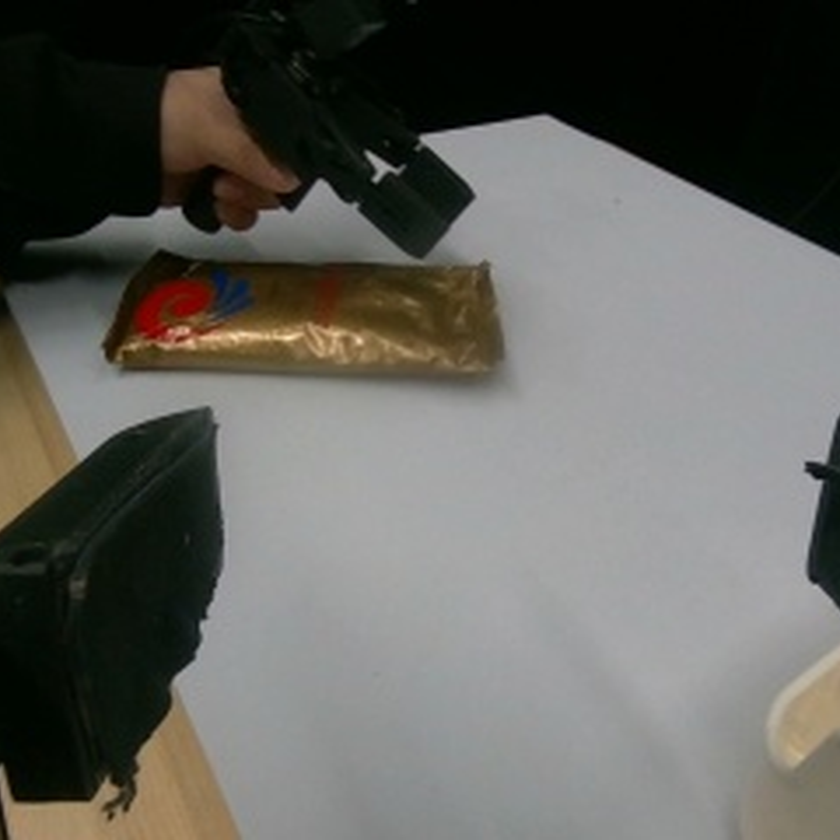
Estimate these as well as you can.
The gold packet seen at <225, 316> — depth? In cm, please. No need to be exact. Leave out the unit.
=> 39
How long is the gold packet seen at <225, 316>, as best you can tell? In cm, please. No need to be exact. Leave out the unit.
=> 20
